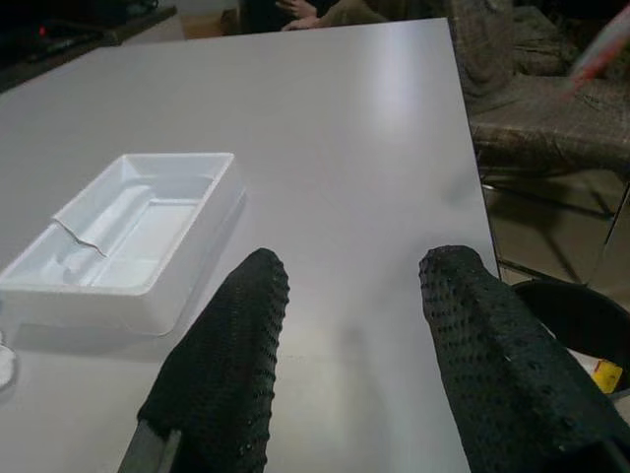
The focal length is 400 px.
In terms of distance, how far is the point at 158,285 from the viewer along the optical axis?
22.4cm

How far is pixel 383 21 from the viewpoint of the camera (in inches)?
52.20

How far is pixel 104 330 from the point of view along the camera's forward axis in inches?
9.32

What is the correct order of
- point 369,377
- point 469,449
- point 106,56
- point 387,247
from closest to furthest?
1. point 469,449
2. point 369,377
3. point 387,247
4. point 106,56

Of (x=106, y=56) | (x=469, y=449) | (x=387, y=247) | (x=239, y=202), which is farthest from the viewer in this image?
(x=106, y=56)

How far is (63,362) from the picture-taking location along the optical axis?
22.4 centimetres

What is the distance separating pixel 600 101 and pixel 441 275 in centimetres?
110.3

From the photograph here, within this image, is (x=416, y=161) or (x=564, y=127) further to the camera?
(x=564, y=127)

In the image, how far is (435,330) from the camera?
9.5 cm

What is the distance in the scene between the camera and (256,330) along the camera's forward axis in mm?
71

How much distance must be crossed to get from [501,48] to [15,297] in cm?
116.4

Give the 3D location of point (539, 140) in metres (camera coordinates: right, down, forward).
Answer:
(0.480, -0.211, 0.875)

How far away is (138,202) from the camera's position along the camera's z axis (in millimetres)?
329

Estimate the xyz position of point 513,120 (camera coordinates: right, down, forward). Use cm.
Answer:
(44.6, -26.8, 92.4)

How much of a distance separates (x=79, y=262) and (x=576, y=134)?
941mm

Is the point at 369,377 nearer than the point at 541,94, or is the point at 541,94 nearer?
the point at 369,377

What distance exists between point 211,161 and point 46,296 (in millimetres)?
142

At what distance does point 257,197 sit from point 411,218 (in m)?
0.124

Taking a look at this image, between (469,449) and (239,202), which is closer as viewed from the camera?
(469,449)

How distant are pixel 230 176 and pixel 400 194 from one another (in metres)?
0.130

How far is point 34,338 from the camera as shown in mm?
240

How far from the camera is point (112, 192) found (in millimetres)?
320

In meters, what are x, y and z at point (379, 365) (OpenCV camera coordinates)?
(0.029, 0.062, 0.196)
